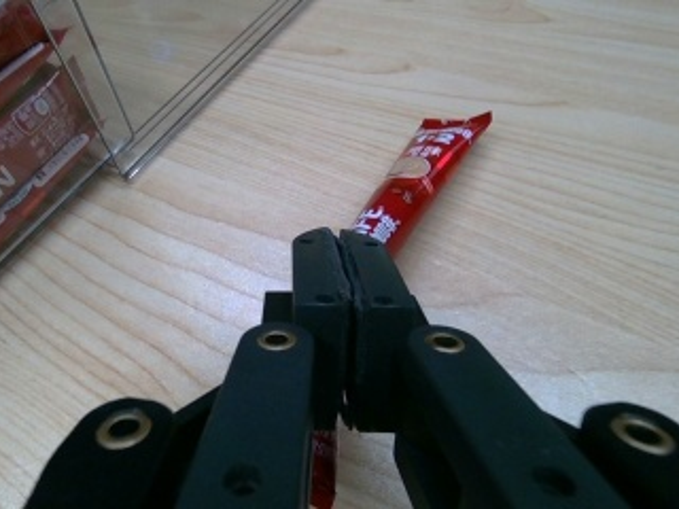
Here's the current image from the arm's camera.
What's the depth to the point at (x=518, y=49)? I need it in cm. 21.5 centimetres
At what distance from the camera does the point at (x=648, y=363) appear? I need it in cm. 12.9 centimetres
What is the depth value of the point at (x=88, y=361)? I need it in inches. 5.0 inches
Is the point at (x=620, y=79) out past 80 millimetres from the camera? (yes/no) Yes
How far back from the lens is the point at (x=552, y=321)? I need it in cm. 13.6 centimetres
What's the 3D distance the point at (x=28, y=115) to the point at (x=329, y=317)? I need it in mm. 120 millimetres
